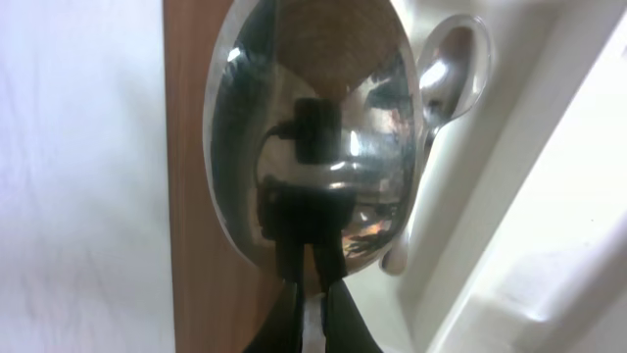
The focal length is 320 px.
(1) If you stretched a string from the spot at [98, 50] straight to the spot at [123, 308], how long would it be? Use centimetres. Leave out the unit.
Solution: 27.9
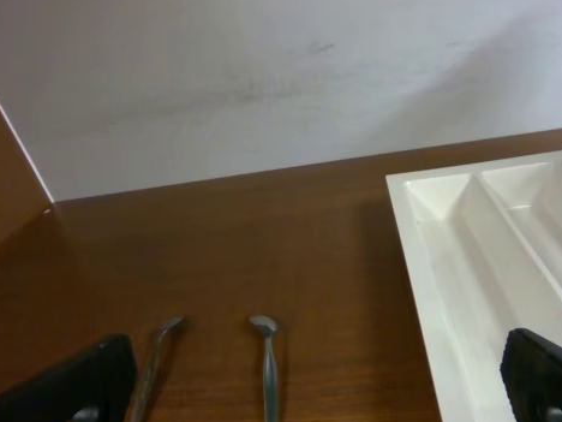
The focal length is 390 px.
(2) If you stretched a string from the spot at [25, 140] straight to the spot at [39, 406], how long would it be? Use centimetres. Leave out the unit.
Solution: 72.5
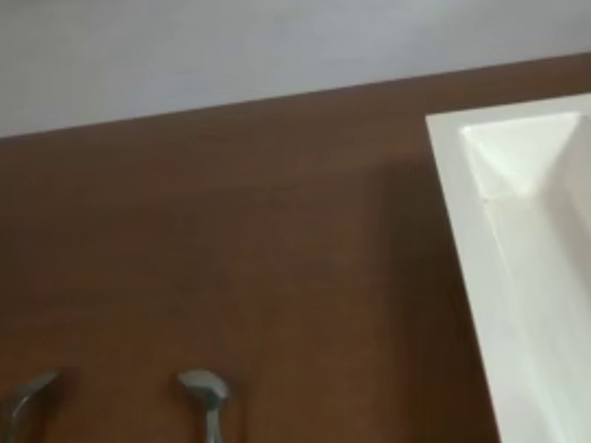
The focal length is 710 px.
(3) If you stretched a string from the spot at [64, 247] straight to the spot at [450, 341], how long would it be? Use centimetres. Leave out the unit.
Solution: 26.6
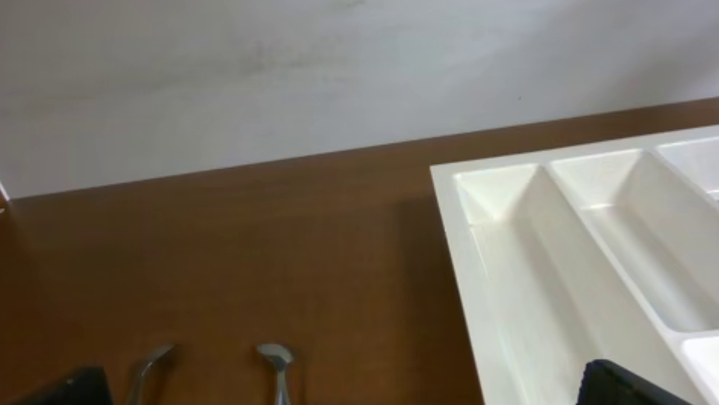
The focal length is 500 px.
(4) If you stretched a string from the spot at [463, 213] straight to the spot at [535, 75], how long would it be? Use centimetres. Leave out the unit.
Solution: 28.7
